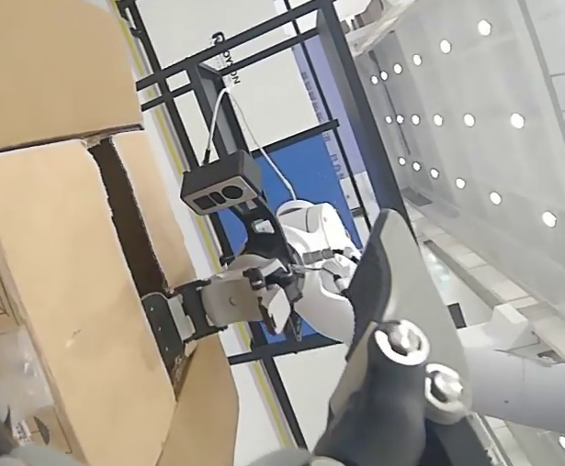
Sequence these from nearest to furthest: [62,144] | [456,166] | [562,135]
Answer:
[62,144], [562,135], [456,166]

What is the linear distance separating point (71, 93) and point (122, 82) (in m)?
0.127

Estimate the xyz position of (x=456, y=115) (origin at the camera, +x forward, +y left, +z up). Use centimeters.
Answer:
(634.6, -223.9, 155.8)

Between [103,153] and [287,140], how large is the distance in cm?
288.2

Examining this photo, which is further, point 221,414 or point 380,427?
point 221,414

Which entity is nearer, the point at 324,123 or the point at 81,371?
the point at 81,371

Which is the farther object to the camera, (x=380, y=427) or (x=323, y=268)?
(x=323, y=268)

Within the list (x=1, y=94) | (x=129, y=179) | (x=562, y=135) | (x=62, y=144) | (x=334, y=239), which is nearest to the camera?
(x=1, y=94)

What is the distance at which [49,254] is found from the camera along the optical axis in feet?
0.752

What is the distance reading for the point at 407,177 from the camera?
6840 mm

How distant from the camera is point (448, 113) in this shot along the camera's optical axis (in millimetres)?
6402

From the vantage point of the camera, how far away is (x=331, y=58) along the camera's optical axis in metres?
1.080

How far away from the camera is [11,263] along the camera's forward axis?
19.7 cm

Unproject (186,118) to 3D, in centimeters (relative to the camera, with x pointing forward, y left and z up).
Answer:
(314.9, 68.2, 84.0)

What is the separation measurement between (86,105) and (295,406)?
11.153 ft

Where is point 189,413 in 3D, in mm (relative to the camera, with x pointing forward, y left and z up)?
(370, 76, -151)

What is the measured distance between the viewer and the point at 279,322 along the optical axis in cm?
37.3

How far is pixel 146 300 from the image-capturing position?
36.2cm

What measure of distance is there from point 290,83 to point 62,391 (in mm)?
3063

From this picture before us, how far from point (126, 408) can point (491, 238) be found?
692.7 centimetres

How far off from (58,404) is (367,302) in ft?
0.606

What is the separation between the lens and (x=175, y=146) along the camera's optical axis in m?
3.210

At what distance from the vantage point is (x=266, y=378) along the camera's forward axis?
3403mm
